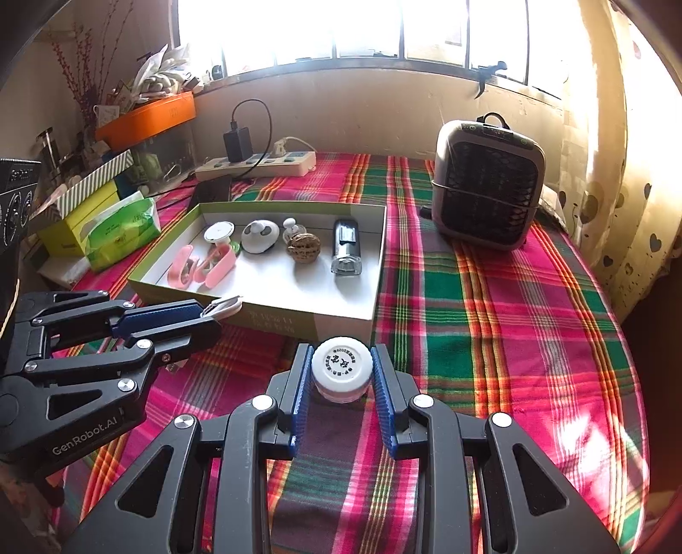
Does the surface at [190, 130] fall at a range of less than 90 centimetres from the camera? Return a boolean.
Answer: True
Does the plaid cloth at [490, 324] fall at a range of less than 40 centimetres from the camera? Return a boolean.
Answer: True
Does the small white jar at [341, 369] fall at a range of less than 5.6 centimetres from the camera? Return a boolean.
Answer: False
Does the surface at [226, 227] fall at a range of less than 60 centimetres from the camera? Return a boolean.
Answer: True
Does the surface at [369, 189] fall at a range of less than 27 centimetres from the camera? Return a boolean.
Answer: False
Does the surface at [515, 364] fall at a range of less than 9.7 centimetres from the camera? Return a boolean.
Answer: False
